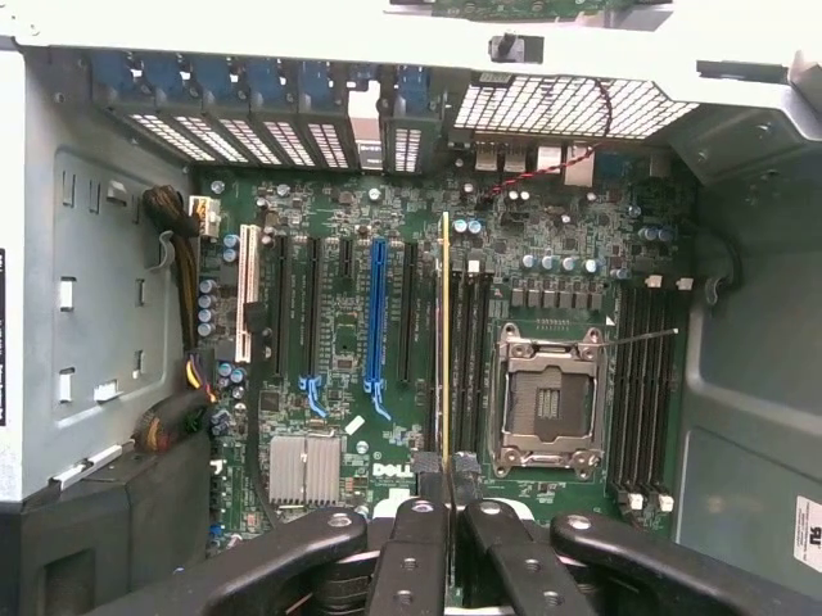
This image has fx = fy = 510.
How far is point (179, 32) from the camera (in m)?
0.171
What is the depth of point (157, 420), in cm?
26.1
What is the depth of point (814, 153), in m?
0.215
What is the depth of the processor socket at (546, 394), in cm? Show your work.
Real span ≈ 8.4 cm
Edges: (544, 467), (548, 340)
Span in pixels = √((548 - 544)² + (467 - 340)²) = 127 px
Depth = focal length · real span / span in pixels = 510 · 8.4 / 127 = 33.7 cm
